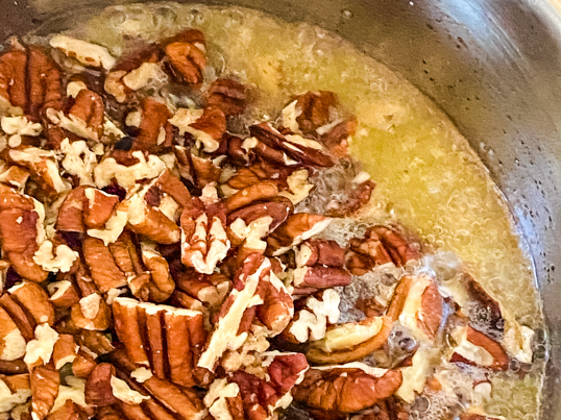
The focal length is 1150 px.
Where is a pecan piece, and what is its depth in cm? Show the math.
Pixel: (345, 390)
Edge pixels: (294, 396), (400, 383)
Size in the image = sqrt((400 - 294)^2 + (396 - 383)^2) = 107 px
Physical size ≈ 2.1 cm
Distance from the camera = focal length * physical size / size in the image = 1150 * 2.1 / 107 = 22.6 cm
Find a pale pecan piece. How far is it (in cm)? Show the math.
Pixel: (248, 307)
Edge pixels: (203, 369), (272, 265)
Size in the image = sqrt((272 - 203)^2 + (369 - 265)^2) = 125 px
Physical size ≈ 2.5 cm
Distance from the camera = focal length * physical size / size in the image = 1150 * 2.5 / 125 = 23.0 cm
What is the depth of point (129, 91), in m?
0.254
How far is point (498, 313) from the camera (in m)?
0.244
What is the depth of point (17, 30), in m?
0.256
